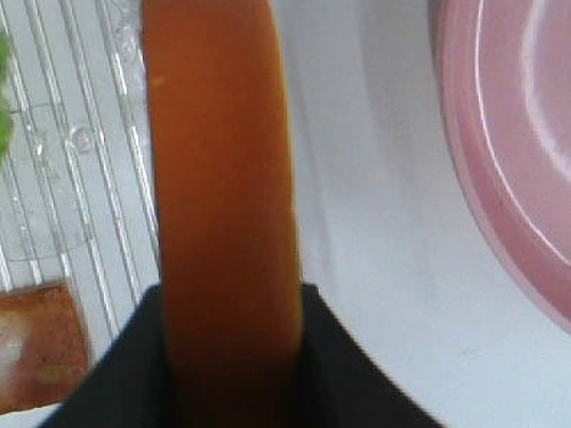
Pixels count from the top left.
(1) Could you tell me how far apart the orange-brown crust at [218, 196] and the point at [91, 277] really are? No need to be exact.
Solution: It comes to 17 cm.
(2) Could you tell me how far apart the point at [117, 319] and the point at [176, 77] really are? No need to be exact.
Solution: It comes to 18 cm.
(3) Could you tell me how far apart the point at [303, 170] and the point at [472, 353] really are? No need to be exact.
Solution: It comes to 9 cm.
